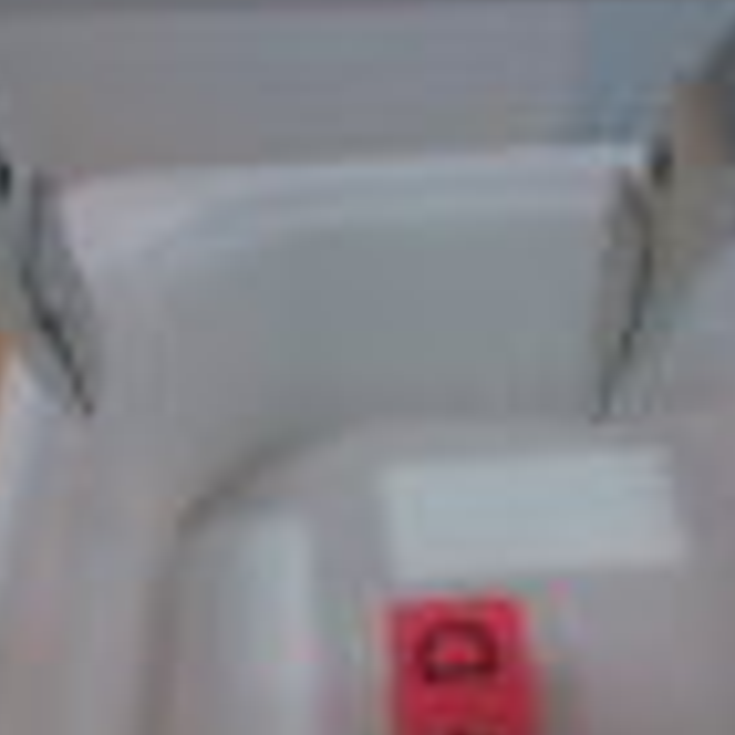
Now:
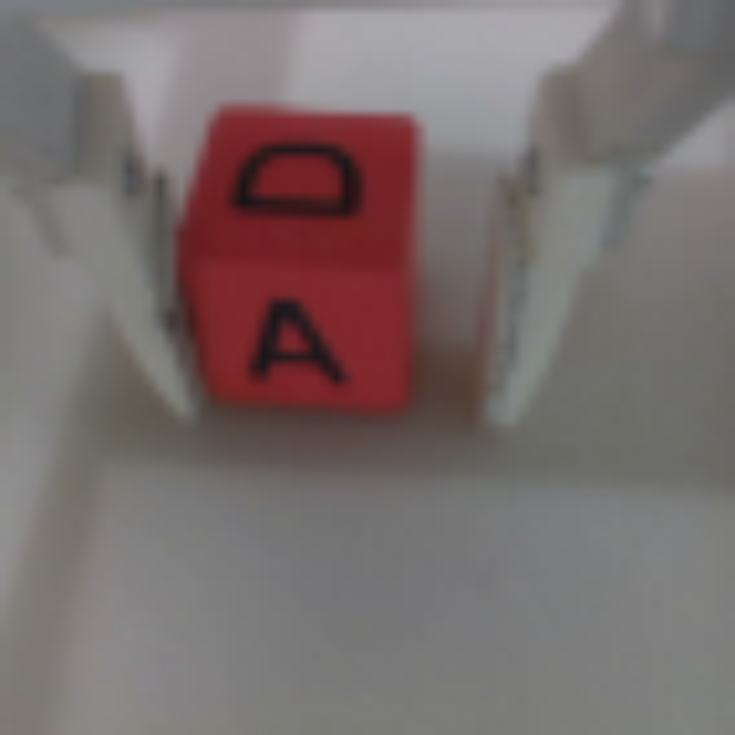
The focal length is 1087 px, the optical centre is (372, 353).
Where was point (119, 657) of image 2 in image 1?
out of view
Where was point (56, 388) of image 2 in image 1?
out of view
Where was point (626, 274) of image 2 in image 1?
[653, 648]
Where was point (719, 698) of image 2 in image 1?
out of view
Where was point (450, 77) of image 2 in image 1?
[495, 520]
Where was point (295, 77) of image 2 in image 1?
[394, 537]
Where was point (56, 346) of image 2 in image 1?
out of view
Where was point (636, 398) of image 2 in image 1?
out of view
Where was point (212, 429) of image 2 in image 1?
out of view
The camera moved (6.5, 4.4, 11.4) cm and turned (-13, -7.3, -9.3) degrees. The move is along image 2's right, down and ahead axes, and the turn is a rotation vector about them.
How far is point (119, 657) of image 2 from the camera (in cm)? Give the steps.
In image 1: out of view, so can't triangulate
Estimated depth: about 16.2 cm
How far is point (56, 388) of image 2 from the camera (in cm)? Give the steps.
In image 1: out of view, so can't triangulate
Estimated depth: about 19.0 cm
